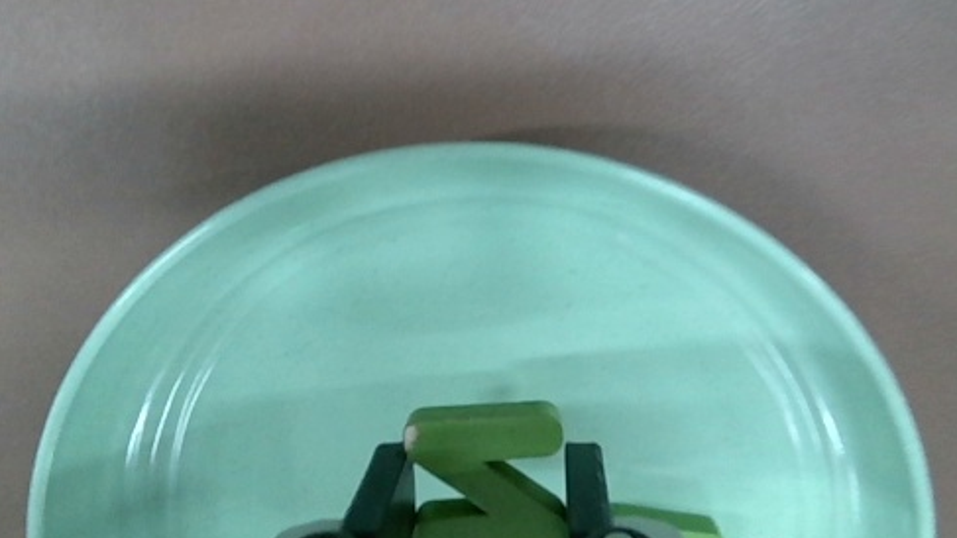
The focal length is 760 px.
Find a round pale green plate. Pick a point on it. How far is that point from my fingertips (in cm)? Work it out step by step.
Where the fingertips would meet: pixel (487, 484), depth ≈ 16.4 cm
Round pale green plate: pixel (386, 283), depth ≈ 17.4 cm
Forward = object depth - fingertip depth = 17.4 - 16.4 = 1.0 cm
Right of the fingertips ≈ -2.4 cm
Down from the fingertips ≈ -4.2 cm
Straight-line distance = √(forward² + right² + down²) = √(1.0² + (-2.4)² + (-4.2)²) = 4.9 cm
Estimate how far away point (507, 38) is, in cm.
16.7
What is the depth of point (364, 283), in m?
0.174
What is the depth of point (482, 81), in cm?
16.9
